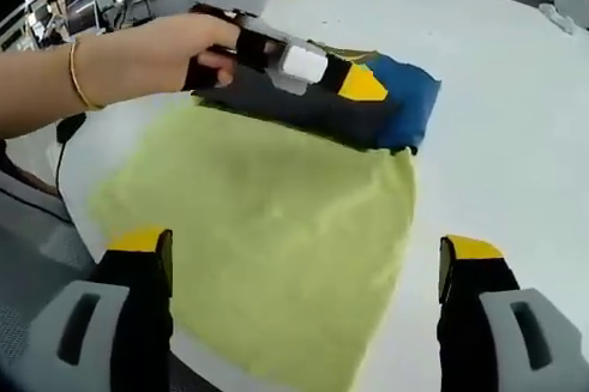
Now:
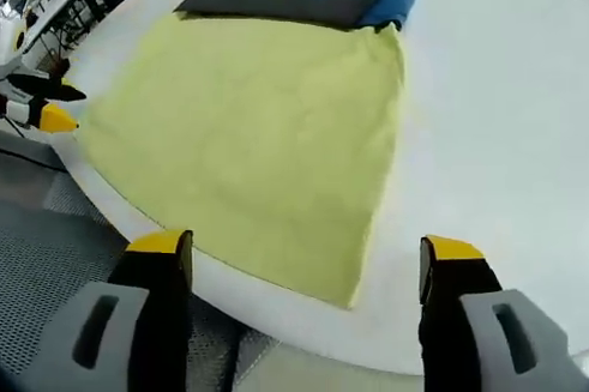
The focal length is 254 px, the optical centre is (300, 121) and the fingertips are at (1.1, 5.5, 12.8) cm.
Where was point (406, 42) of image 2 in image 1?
[420, 168]
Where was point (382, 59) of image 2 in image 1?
[394, 191]
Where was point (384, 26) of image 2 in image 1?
[400, 150]
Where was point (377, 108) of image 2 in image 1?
[384, 247]
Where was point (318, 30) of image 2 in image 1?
[333, 147]
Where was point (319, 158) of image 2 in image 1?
[325, 292]
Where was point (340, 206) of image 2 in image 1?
[339, 334]
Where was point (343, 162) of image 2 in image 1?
[346, 297]
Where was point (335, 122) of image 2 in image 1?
[342, 259]
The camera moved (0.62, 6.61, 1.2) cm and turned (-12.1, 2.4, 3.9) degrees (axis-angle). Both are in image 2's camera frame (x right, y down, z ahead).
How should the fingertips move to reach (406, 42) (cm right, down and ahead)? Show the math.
Match in image 1: (420, 168)
Lens distortion: too large to triangulate
Estimated depth ≈ 22.6 cm
Right of the camera ≈ 10.4 cm
Down from the camera ≈ -7.8 cm
From the fingertips = (right, down, depth) - fingertips = (10.4, -7.8, 22.6) - (1.1, 5.5, 12.8) = (9.3, -13.3, 9.8) cm
If I closed now, would that point be between the fingertips? no
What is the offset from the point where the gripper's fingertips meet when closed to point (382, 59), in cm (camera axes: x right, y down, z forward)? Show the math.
Match in image 1: (394, 191)
Lens distortion: too large to triangulate
Estimated depth ≈ 21.4 cm
Right of the camera ≈ 7.3 cm
Down from the camera ≈ -5.6 cm
From the fingertips = (right, down, depth) - fingertips = (7.3, -5.6, 21.4) - (1.1, 5.5, 12.8) = (6.2, -11.1, 8.6) cm
If I closed now, would that point be between the fingertips? no
